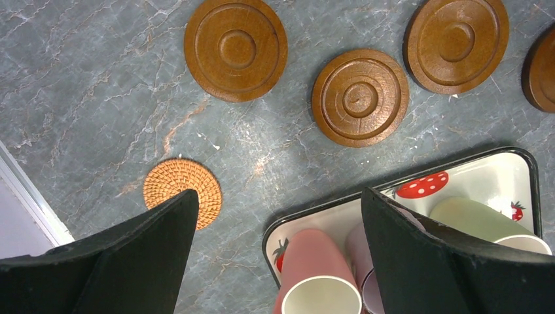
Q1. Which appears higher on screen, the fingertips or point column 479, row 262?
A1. The fingertips are higher in the picture.

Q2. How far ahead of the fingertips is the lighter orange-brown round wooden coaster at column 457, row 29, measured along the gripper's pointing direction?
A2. Estimated 21.4cm.

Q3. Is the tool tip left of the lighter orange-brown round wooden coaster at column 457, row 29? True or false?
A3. True.

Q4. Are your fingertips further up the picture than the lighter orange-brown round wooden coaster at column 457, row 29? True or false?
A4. False.

